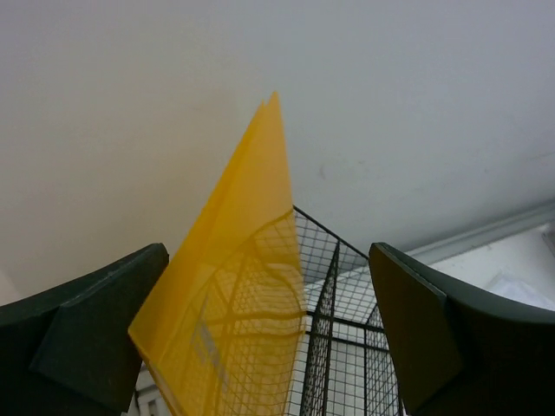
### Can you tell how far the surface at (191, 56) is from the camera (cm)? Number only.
30.1

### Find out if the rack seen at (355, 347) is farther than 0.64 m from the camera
Nope.

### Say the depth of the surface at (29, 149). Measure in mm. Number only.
291

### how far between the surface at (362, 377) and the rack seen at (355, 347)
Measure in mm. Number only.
44

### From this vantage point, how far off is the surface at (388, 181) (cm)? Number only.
54.3

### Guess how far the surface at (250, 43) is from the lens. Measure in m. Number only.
0.316

